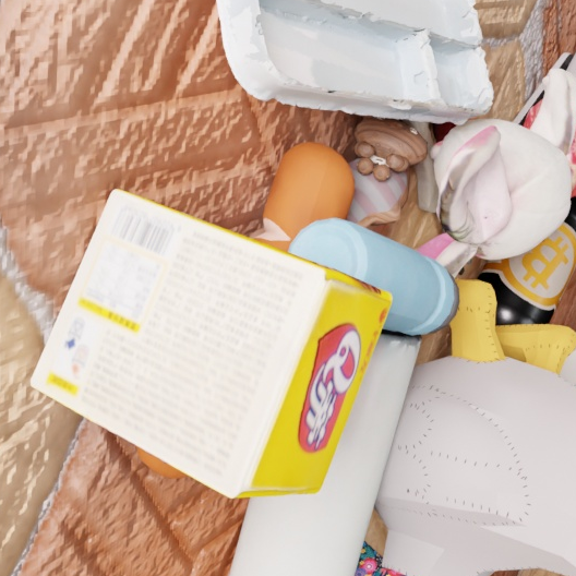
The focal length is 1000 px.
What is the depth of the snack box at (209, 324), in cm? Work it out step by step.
Endpoints: (64, 299), (350, 410)
Physical size ≈ 11.7 cm
Apparent size = √((350 - 64)² + (410 - 299)²) = 307 px
Depth = focal length · physical size / apparent size = 1000 · 11.7 / 307 = 38.1 cm
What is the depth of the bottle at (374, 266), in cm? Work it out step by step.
Endpoints: (319, 220), (445, 326)
Physical size ≈ 7.7 cm
Apparent size = √((445 - 319)² + (326 - 220)²) = 165 px
Depth = focal length · physical size / apparent size = 1000 · 7.7 / 165 = 46.7 cm
